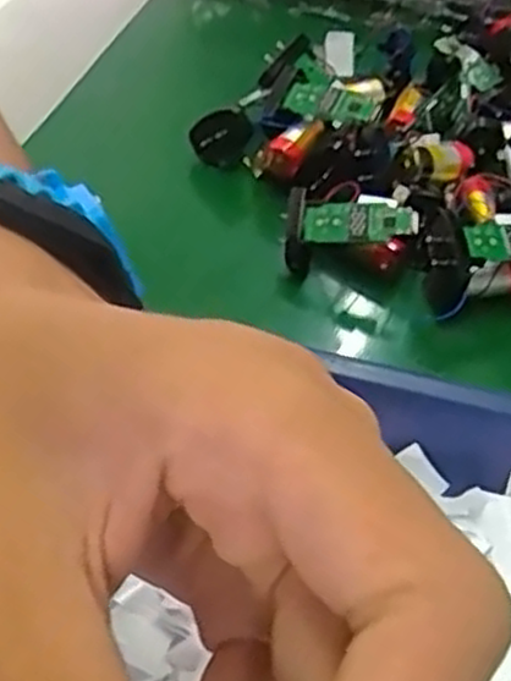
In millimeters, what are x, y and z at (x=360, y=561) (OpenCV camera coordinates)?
(12, 26, 101)

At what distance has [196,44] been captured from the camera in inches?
22.84

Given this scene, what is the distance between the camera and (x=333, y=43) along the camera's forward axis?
17.71 inches

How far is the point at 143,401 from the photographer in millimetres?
120

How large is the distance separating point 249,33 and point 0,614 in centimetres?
49.2

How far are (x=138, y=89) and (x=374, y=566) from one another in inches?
22.35

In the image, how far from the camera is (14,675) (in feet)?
0.386

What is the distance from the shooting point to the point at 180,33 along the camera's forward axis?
0.583 m

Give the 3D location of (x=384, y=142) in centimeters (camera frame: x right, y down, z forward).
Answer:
(5.4, -8.0, 36.8)

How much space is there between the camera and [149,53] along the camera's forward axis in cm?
60.8

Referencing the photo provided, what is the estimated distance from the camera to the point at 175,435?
11.6cm

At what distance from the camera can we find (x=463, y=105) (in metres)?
0.415

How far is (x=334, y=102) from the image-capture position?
1.259 feet

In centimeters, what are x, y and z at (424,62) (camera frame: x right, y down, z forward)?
(8.6, -13.6, 44.6)
